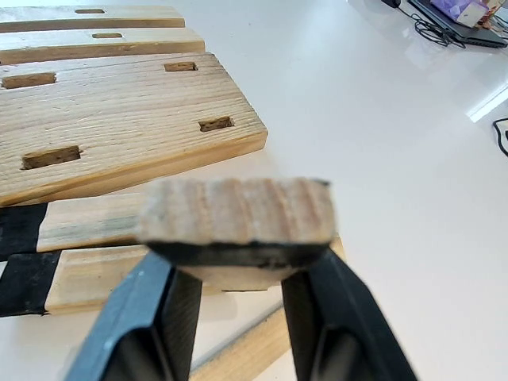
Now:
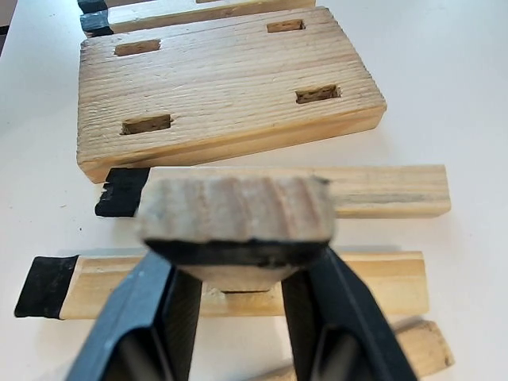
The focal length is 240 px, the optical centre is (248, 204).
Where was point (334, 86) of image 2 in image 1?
[228, 118]
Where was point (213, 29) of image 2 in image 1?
[112, 66]
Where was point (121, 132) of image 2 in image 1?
[22, 167]
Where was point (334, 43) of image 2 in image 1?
[223, 83]
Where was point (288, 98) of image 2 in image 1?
[193, 127]
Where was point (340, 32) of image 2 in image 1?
[226, 74]
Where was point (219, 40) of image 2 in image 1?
[120, 76]
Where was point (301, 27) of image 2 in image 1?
[194, 68]
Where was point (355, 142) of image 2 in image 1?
[251, 160]
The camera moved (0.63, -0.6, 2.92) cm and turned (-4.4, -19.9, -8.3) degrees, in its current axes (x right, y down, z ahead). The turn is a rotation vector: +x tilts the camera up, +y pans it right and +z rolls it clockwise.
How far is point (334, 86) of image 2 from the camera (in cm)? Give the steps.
In image 1: (228, 118)
Lens distortion: small
Corrected for the turn = (228, 118) rotated by (4.4, 19.9, 8.3) degrees = (329, 96)
Parallax in y = 96 − 86 = 10 px
Pixels from centre = 96 − 204 = -108 px
Depth = (focal length × move down − pixels from centre × move ahead) / parallax = (240 × (-0.6) − (-108) × 2.92) / 10 = (-144 − (-315.36)) / 10 = 171.36 / 10 = 17.1 cm
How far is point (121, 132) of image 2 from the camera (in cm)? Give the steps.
In image 1: (22, 167)
Lens distortion: small
Corrected for the turn = (22, 167) rotated by (4.4, 19.9, 8.3) degrees = (149, 136)
Parallax in x = 149 − 121 = 28 px
Pixels from centre = 149 − 248 = -99 px
Depth = (focal length × move right − pixels from centre × move ahead) / parallax = (240 × 0.63 − (-99) × 2.92) / 28 = (151.2 − (-289.08)) / 28 = 440.28 / 28 = 15.7 cm
